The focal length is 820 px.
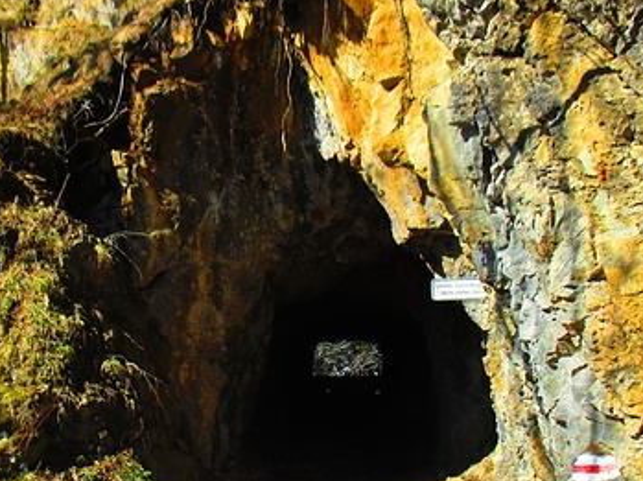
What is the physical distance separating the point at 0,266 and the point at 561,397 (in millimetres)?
4704

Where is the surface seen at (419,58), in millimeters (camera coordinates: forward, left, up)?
(7398, -818, 1559)

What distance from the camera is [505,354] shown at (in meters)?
7.79

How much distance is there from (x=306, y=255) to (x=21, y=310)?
4.17 m

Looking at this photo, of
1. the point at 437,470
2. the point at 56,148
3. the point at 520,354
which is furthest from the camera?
the point at 437,470

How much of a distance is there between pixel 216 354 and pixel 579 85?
4.87 meters

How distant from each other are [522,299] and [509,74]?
169 cm

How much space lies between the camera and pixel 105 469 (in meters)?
6.22

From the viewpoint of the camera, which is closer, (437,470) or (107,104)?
(107,104)

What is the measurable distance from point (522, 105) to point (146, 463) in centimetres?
407

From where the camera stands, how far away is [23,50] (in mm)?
9016

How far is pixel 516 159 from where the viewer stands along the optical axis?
6270 mm

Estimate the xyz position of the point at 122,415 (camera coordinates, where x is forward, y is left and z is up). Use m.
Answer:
(6.68, 1.67, -1.47)

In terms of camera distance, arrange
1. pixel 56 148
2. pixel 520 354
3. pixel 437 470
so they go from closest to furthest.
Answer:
pixel 520 354
pixel 56 148
pixel 437 470

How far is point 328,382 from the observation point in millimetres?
21276

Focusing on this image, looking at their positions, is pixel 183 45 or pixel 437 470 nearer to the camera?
pixel 183 45

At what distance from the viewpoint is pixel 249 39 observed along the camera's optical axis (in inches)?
334

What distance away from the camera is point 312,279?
36.1 feet

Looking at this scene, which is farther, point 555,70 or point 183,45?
point 183,45

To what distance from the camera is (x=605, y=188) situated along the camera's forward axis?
563 centimetres

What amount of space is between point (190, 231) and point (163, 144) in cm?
94

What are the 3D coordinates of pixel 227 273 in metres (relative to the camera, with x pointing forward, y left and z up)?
(8.99, 1.04, -0.37)

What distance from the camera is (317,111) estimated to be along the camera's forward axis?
28.4 ft
